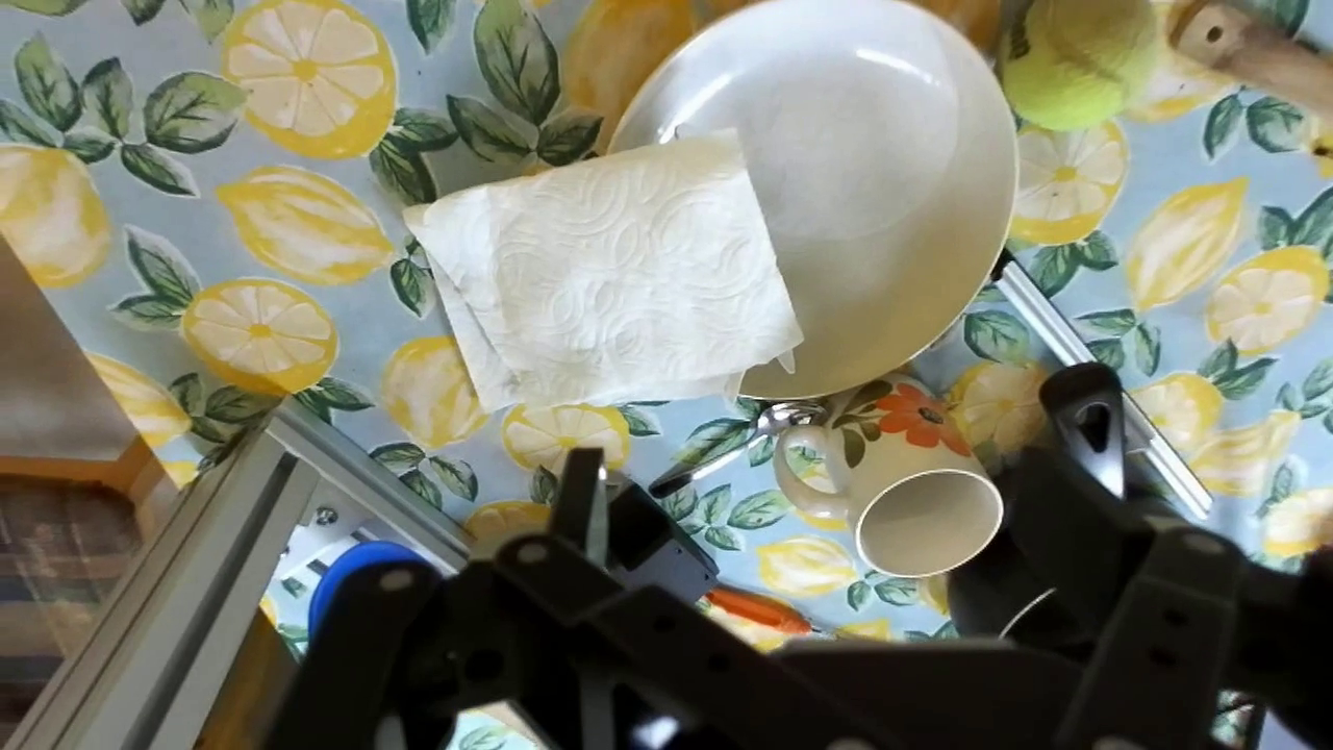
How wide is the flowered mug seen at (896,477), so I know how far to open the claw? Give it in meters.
Approximately 0.081 m

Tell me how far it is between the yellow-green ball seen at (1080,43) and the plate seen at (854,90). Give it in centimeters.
Approximately 10.2 cm

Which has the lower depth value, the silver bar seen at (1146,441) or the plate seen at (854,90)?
The plate

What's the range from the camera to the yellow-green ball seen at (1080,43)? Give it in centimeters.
Approximately 35.3 cm

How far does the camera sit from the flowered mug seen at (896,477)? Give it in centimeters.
Approximately 40.7 cm

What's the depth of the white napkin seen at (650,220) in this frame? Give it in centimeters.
Approximately 37.2 cm

